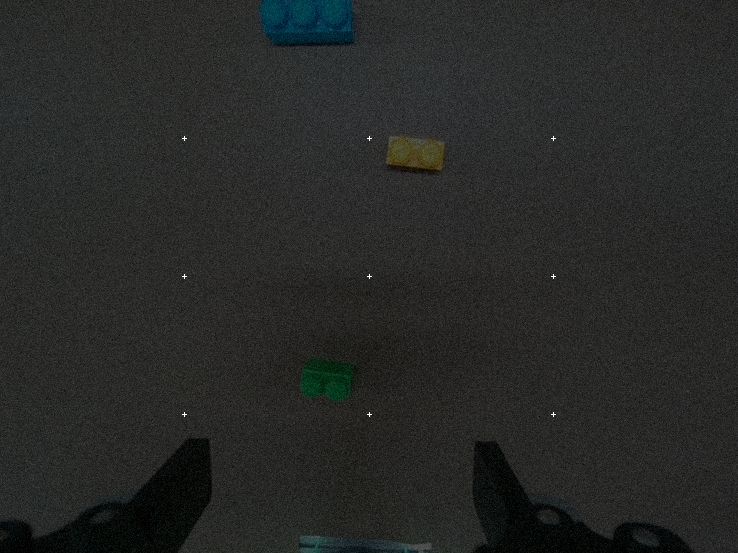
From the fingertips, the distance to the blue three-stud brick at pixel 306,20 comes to 0.445m.
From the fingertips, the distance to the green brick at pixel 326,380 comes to 0.402m.
